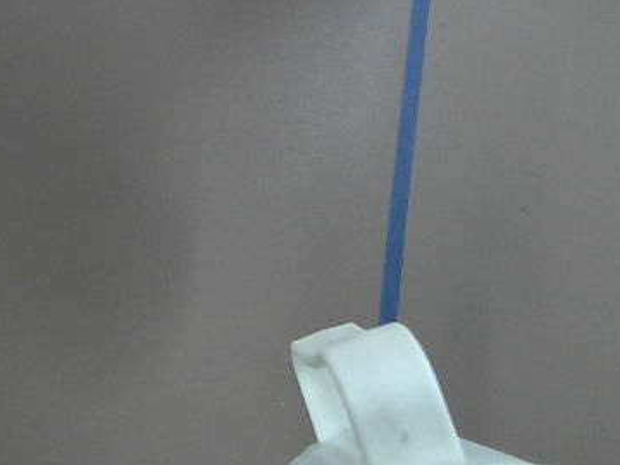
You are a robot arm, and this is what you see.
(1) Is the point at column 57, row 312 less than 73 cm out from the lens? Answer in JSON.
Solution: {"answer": true}
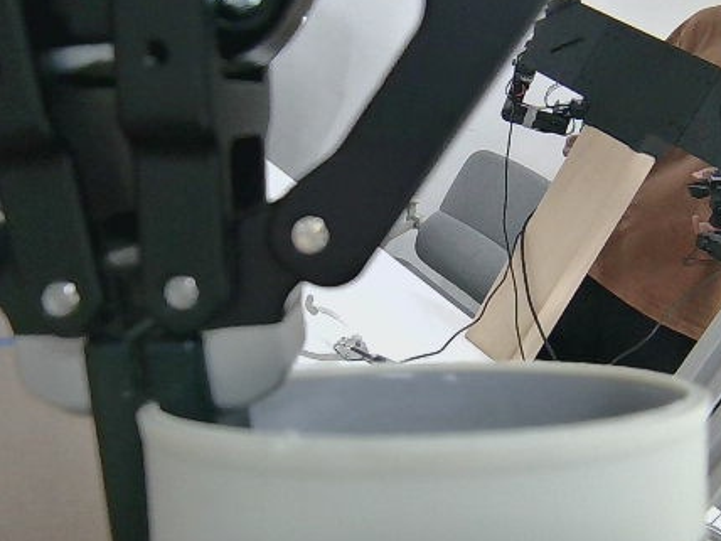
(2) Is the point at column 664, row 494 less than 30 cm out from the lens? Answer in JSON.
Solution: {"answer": true}
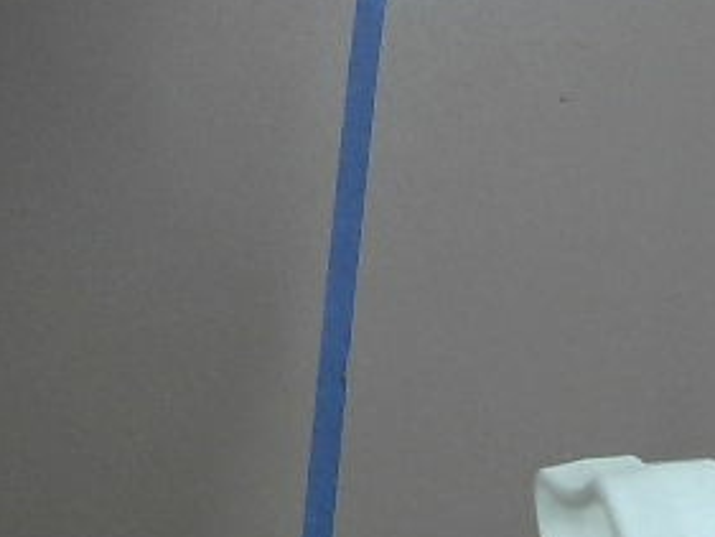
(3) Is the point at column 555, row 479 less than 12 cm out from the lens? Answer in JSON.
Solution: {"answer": false}
